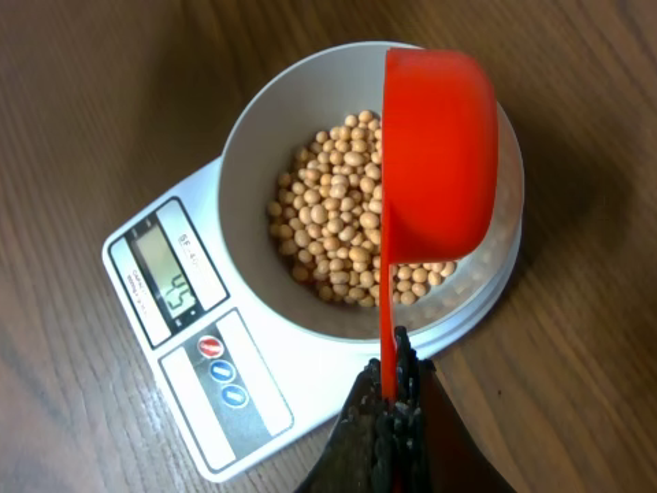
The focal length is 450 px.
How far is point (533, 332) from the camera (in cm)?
23.3
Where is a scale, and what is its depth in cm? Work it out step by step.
Pixel: (227, 354)
Edge pixels: (152, 202), (305, 431)
Apparent size = sqrt((305 - 152)**2 + (431 - 202)**2) = 275 px
Actual size ~ 15.2 cm
Depth = focal length * actual size / apparent size = 450 * 15.2 / 275 = 24.9 cm
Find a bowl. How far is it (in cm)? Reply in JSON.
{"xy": [327, 88], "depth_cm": 19.4}
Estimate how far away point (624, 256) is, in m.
0.234
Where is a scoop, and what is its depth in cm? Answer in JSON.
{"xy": [440, 156], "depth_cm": 10.0}
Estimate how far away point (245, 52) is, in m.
0.283
